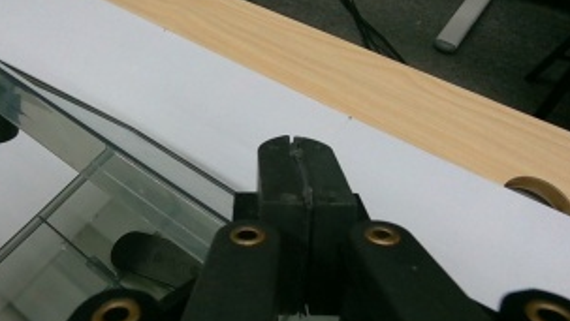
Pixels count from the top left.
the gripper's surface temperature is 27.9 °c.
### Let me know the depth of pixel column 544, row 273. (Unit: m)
0.263 m

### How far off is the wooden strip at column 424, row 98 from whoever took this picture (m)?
0.371 m

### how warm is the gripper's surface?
the gripper's surface is at 27.9 °c.

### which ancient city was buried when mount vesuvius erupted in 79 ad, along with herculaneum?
pompeii

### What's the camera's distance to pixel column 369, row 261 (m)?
0.067 m

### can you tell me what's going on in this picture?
a black robot gripper with closed jaws is over a table with a white covering, next to a clear divided container.

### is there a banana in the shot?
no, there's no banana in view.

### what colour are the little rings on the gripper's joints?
brassy gold

